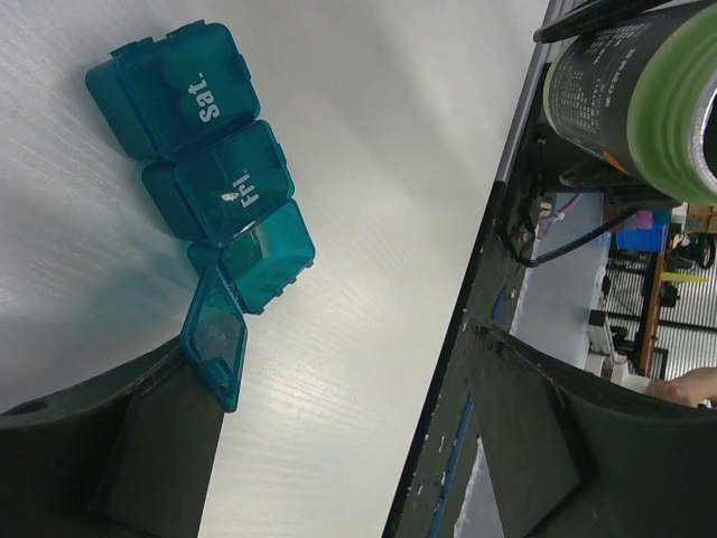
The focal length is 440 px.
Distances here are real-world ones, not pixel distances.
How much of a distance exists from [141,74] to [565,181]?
165mm

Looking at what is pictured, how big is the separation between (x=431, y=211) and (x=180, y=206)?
0.616 ft

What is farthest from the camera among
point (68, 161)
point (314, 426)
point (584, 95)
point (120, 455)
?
point (314, 426)

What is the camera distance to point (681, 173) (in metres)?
0.103

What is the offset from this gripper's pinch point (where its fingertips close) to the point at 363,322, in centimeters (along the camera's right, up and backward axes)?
(0.6, -0.9, -9.1)

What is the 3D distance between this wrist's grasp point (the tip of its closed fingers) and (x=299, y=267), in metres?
0.031

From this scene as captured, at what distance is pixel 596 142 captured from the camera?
5.40 inches

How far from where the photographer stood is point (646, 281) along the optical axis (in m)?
3.294

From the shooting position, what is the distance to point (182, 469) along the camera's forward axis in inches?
4.06

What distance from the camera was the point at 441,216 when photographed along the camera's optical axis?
299 mm

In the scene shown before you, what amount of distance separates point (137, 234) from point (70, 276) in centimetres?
2.2

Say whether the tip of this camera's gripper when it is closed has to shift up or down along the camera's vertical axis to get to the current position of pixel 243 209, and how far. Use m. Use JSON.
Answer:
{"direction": "up", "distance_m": 0.038}

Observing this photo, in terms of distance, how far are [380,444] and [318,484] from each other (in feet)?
0.183

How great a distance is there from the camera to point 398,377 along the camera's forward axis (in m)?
0.276

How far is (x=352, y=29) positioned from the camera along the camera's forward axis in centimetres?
20.6

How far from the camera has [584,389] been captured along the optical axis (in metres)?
0.083

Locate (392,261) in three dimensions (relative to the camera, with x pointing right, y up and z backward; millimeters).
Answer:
(19, 6, -256)

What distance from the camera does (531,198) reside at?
41.9cm

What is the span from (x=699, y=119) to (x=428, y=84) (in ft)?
0.630

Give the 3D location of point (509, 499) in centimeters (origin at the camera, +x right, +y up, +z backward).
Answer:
(3.6, -5.6, -10.6)

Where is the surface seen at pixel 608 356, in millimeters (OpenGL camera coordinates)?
(504, -173, -882)

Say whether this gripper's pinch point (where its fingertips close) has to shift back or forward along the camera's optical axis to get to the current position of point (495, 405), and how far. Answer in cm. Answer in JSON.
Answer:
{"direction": "back", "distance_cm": 3.4}

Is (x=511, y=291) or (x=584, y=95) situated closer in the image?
(x=584, y=95)

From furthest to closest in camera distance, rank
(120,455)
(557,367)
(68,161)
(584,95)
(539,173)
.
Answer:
1. (539,173)
2. (584,95)
3. (68,161)
4. (557,367)
5. (120,455)

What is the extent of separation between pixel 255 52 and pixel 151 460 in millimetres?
143

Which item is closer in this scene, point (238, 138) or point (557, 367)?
point (557, 367)
